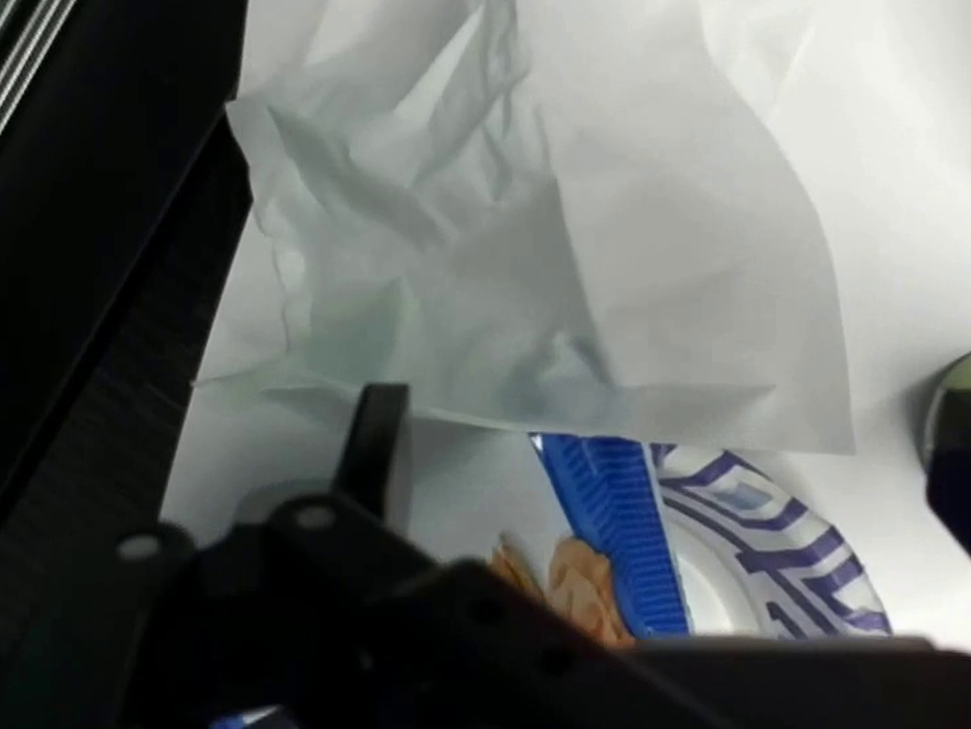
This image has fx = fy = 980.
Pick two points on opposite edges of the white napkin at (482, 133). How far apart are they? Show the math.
Actual size ≈ 14.4 cm
Edge pixels: (234, 129), (773, 138)
Apparent size = √((773 - 234)² + (138 - 129)²) = 539 px
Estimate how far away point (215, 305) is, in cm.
29.4
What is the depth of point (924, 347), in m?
0.266
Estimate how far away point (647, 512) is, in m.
0.236
